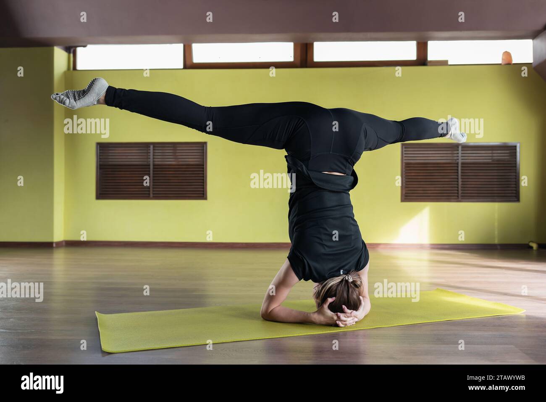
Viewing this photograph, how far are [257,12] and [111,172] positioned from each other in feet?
11.6

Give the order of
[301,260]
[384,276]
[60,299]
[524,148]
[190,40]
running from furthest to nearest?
[524,148], [190,40], [384,276], [60,299], [301,260]

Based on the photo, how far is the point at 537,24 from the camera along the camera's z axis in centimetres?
508

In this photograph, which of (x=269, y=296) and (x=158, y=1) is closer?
(x=269, y=296)

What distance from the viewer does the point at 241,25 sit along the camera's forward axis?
5191mm

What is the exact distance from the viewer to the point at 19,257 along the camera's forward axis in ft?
19.2

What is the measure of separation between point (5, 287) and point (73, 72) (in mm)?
4455

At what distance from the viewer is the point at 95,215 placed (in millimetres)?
7285

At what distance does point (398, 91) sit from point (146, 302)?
5.17 metres

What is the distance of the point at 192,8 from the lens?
17.0 feet

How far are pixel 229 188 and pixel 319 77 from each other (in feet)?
7.04

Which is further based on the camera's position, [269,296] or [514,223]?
[514,223]

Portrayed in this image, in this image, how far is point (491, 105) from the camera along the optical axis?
273 inches

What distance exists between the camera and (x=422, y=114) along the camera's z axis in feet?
23.1

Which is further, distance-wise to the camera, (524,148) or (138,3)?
(524,148)

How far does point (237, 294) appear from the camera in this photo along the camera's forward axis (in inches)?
143

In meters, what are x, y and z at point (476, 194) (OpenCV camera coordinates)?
(2.99, -0.10, 6.96)

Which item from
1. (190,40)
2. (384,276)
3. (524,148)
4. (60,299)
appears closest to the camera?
(60,299)

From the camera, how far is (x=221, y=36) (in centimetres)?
532

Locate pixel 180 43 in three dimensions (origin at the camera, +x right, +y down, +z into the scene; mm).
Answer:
(-1063, -1811, 5434)

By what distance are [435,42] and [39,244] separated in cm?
659

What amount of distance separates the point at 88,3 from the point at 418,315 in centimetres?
476

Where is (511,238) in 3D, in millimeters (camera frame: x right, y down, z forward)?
(3488, 544, 6926)
